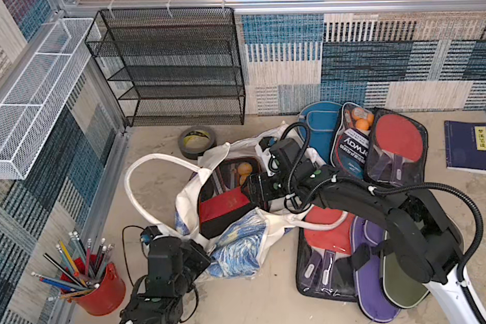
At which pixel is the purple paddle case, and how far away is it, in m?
(370, 293), 0.845 m
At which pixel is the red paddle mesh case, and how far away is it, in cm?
(397, 160), 106.4 cm
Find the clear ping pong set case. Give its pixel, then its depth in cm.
(351, 143), 108.3 cm
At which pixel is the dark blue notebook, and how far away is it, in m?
(470, 145), 1.141 m
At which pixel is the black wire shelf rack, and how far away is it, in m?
(185, 62), 1.118 m
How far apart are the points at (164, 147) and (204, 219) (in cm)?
30.4
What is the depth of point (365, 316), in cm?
81.6
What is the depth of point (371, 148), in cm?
108.1
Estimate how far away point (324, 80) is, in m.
1.177
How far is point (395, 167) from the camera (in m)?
1.045
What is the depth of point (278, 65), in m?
1.132
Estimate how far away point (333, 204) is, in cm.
74.5
